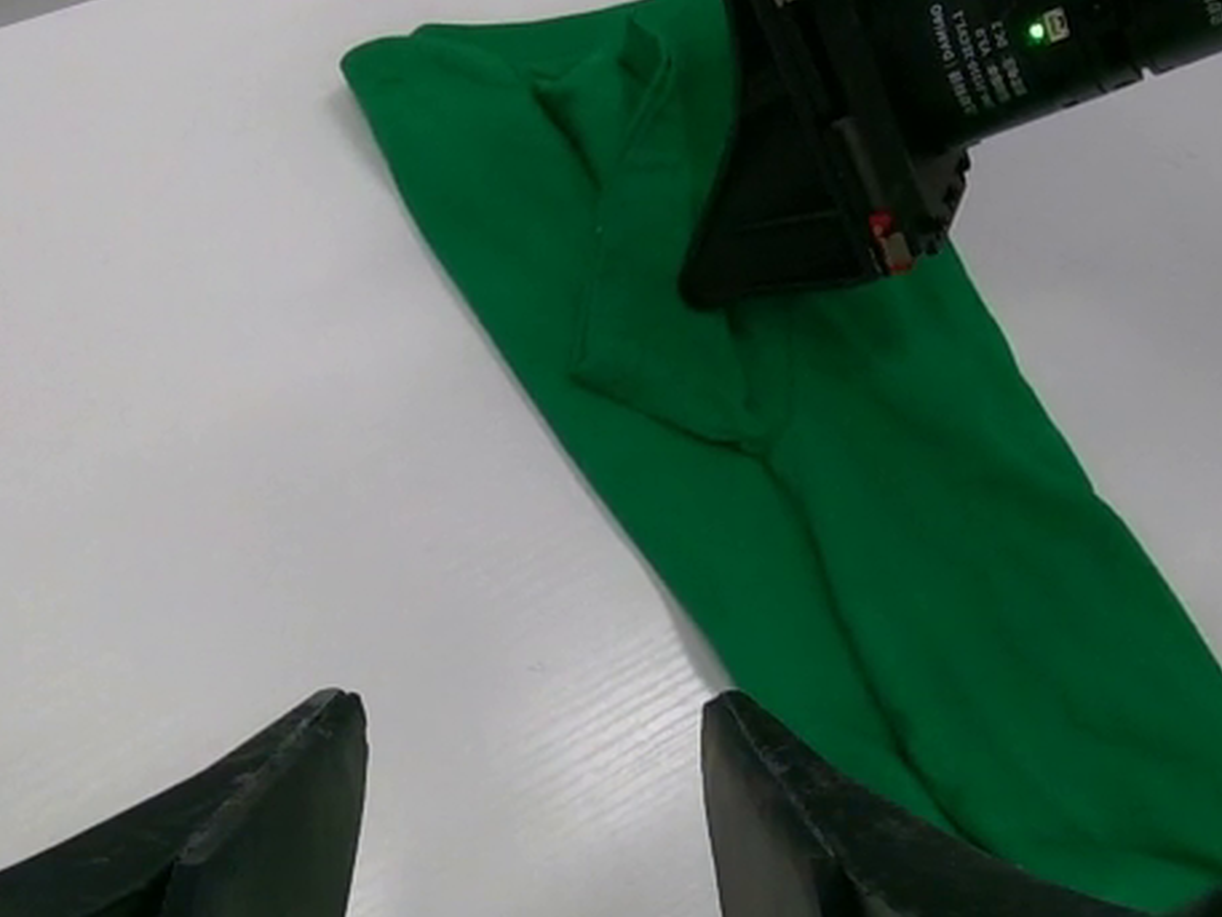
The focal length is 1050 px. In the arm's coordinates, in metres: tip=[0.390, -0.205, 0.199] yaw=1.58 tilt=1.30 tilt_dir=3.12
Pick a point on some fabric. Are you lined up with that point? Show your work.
Fabric: at (840, 471)
Going straight down, the gripper lands at: (479, 884)
Offset right in the picture: about 0.122 m
Offset up in the picture: about 0.142 m
Picture right, in the arm's axes = (cos(yaw), sin(yaw)) = (cos(1.58), sin(1.58)) = (-0.009, 1.000)
Picture up, in the arm's axes = (-sin(yaw), cos(yaw)) = (-1.000, -0.009)
Move = offset right * picture right + offset up * picture up = 0.122 * (-0.009, 1.000) + 0.142 * (-1.000, -0.009) = (-0.143, 0.121) m
Target = tip + move = (0.390, -0.205) + (-0.143, 0.121) = (0.247, -0.084) m
Distance to move = sqrt((-0.143)^2 + 0.121^2) = 0.187 m
Lined up (within 0.02 m)? 0.187 >= 0.02, so no
